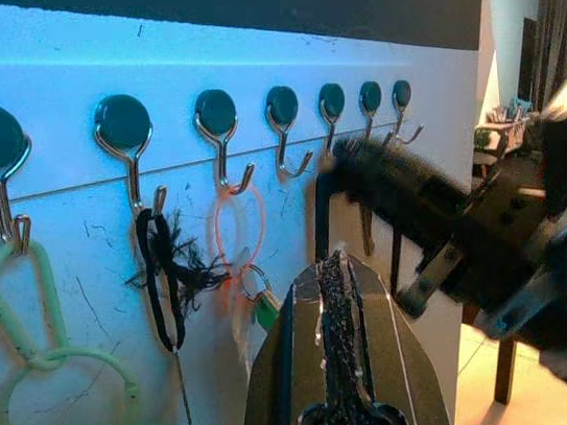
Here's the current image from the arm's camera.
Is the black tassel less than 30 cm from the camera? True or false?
true
